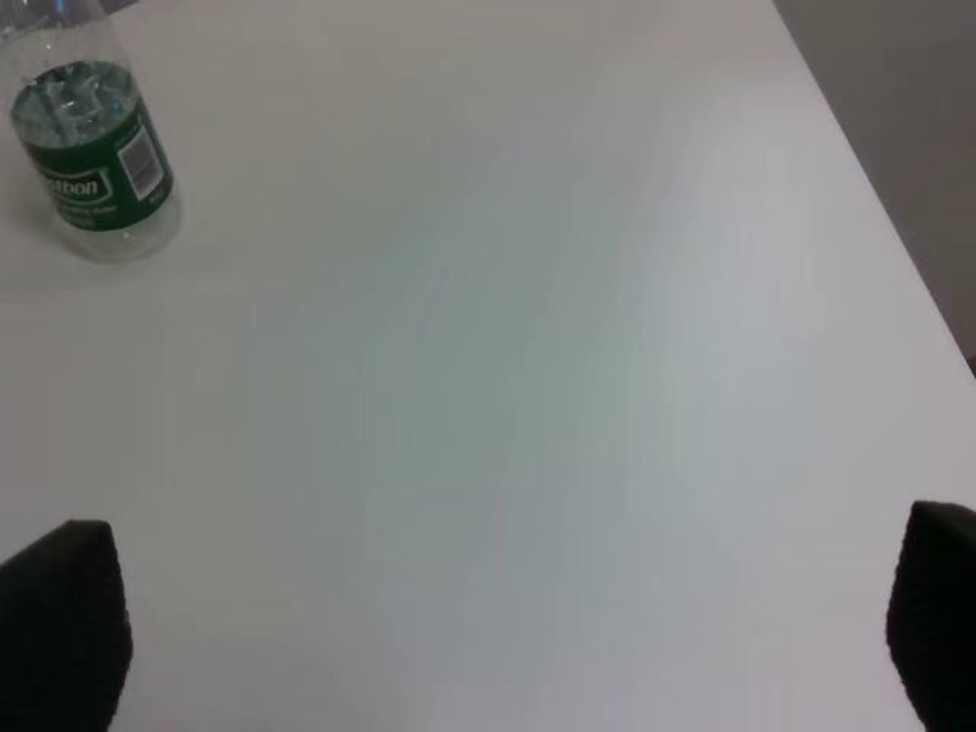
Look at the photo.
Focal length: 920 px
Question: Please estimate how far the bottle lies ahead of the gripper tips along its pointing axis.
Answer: ~0.311 m

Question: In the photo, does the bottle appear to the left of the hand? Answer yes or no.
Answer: yes

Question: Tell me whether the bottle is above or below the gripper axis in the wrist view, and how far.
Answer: up: 0.034 m

